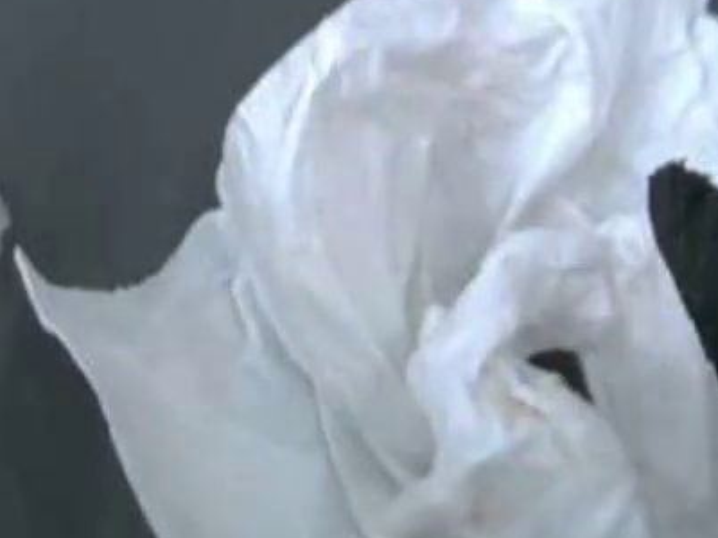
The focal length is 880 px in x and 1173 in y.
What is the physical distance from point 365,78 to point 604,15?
45 mm

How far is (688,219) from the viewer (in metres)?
0.123

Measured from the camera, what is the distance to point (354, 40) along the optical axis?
0.121 m

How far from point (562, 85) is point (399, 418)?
49 mm

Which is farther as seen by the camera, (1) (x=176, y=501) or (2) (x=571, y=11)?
(2) (x=571, y=11)

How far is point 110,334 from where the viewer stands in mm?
125

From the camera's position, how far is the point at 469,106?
13.3 cm

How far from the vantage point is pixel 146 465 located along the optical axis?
0.377 ft

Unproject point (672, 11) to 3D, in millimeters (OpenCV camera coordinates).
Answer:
(51, -32, 152)

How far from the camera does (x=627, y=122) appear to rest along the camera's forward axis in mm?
145

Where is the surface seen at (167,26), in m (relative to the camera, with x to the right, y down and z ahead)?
(-0.037, -0.035, 0.165)

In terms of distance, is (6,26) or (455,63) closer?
(455,63)

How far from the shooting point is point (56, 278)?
0.446 ft

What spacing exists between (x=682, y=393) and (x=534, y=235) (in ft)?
0.098

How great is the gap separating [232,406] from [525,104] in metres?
0.055

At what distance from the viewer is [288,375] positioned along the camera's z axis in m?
0.124

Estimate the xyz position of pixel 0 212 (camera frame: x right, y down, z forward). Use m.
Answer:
(-0.057, -0.007, 0.134)

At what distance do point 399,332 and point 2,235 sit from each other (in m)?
0.063

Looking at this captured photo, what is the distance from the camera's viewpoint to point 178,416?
120mm

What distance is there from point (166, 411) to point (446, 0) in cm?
6.0
